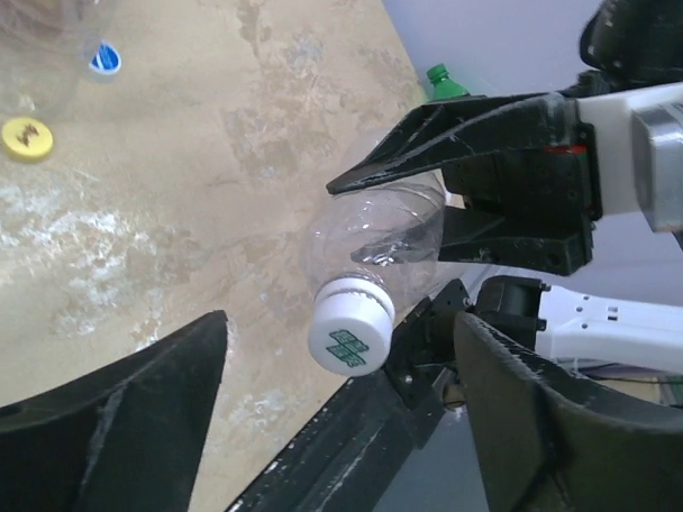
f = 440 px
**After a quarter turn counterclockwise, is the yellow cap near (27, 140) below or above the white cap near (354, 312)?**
Below

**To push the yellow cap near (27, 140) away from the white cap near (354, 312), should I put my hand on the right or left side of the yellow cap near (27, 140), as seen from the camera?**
Right

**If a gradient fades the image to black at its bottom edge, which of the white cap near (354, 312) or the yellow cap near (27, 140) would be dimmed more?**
The white cap

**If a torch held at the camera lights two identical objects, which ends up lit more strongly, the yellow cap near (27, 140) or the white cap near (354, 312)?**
The white cap

